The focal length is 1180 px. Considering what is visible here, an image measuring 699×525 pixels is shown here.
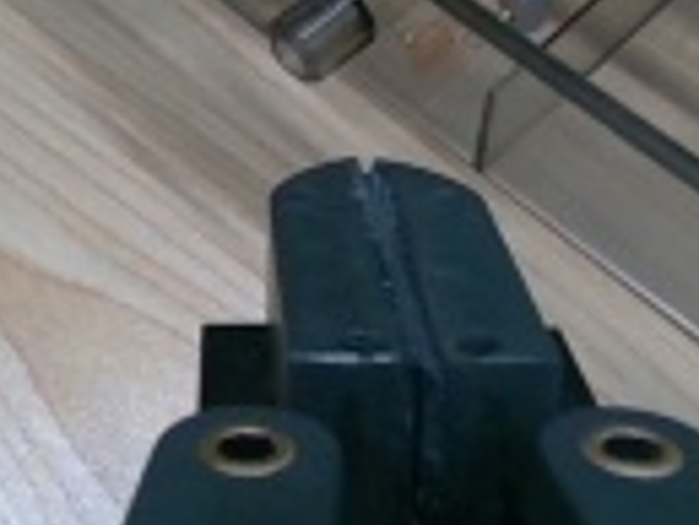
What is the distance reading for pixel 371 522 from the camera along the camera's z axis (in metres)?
0.079

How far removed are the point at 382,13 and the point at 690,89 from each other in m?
0.075

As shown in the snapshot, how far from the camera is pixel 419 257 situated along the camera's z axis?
91mm

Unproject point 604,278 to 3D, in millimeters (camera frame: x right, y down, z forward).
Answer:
(37, 2, 176)

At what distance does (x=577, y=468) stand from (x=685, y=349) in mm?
106

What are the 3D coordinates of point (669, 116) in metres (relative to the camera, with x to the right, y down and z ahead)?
(0.052, -0.024, 0.196)

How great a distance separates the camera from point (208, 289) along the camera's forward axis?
0.555ft

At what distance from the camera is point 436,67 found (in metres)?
0.146

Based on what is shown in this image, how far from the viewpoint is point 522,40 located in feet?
0.436

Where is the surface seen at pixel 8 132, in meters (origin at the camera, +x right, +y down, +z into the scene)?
(-0.054, -0.021, 0.181)

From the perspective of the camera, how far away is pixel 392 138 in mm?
188

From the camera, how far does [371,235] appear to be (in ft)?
0.312

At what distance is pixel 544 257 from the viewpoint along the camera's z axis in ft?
0.582

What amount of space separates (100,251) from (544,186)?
0.215 feet

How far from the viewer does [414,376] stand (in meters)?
0.079
